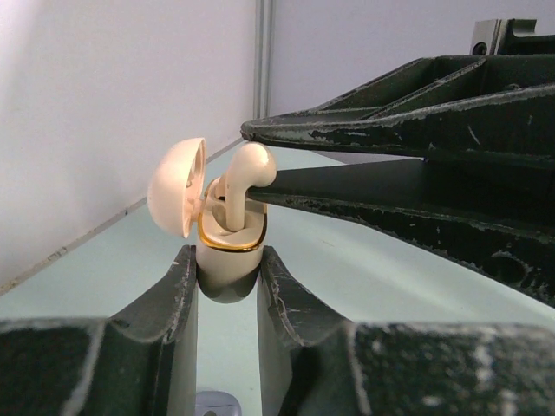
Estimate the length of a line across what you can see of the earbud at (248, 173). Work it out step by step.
Actual size ≈ 2.4 cm
Endpoints: (225, 211), (266, 147)
Size in pixels = √((266 - 225)² + (211 - 147)²) = 76 px
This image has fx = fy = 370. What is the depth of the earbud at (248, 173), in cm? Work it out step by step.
Distance from the camera = focal length × actual size / size in pixels = 370 × 2.4 / 76 = 11.7 cm
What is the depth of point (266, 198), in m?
0.122
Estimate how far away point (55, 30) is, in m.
0.478
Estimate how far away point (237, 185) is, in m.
0.117
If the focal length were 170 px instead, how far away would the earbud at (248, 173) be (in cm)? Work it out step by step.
Distance from the camera = focal length × actual size / size in pixels = 170 × 2.4 / 76 = 5.4 cm
